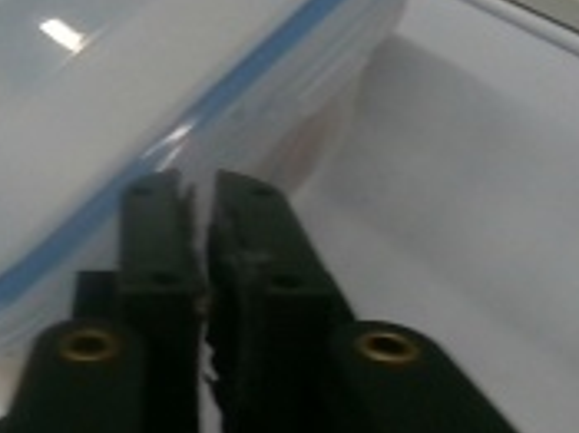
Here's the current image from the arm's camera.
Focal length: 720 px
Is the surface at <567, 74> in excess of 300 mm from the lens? no
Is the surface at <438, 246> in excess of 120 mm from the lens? yes
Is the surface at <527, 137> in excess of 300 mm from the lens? no
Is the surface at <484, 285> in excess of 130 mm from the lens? yes
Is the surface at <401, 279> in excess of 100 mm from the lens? yes
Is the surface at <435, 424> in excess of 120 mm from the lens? no
